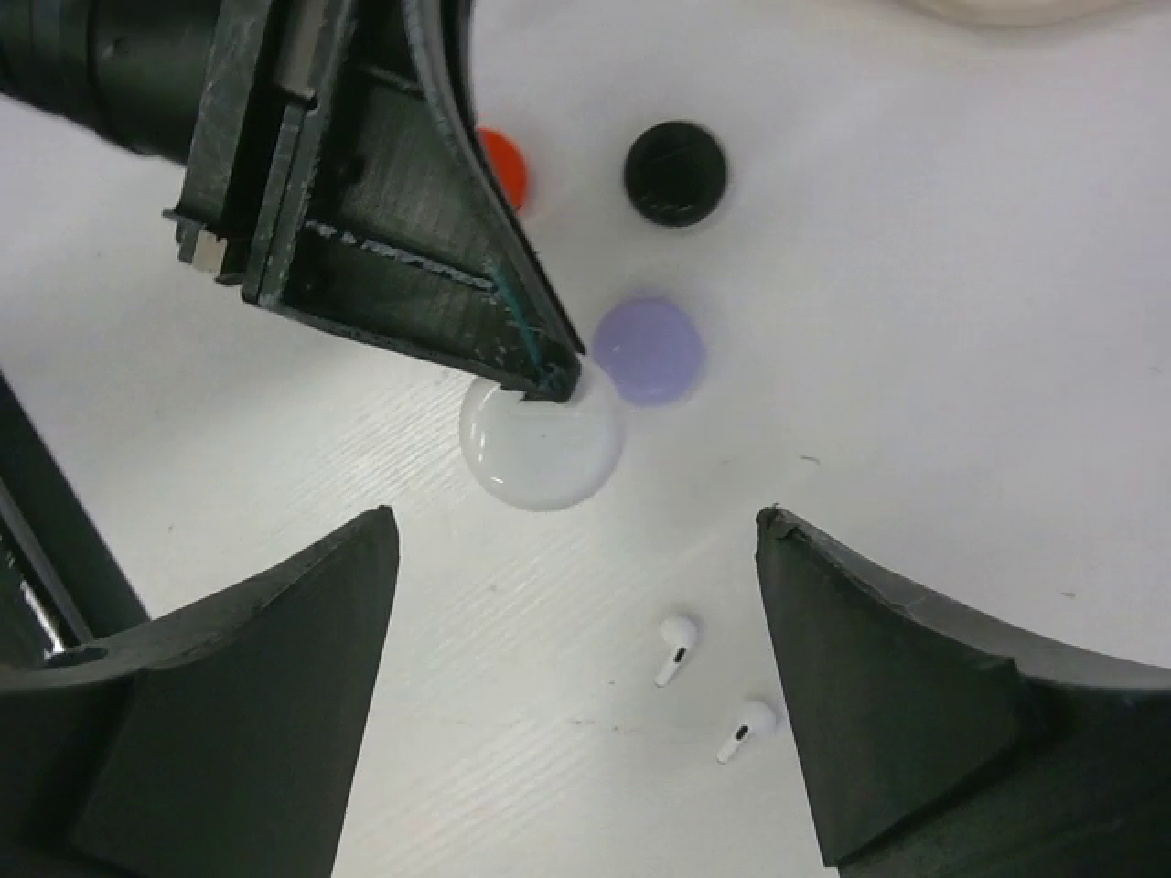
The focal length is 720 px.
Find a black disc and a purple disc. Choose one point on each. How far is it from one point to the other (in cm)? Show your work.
Black disc: at (677, 165), depth: about 32.5 cm
Purple disc: at (648, 346), depth: about 31.8 cm
Gap across the image: about 8.5 cm
Depth gap = 32.5 - 31.8 = 0.7 cm
Total distance = sqrt(gap across the image^2 + depth gap^2) = sqrt(8.5^2 + 0.7^2) = 8.5 cm
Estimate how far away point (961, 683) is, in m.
0.07
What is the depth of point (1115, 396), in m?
0.32
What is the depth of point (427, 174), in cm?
17.6
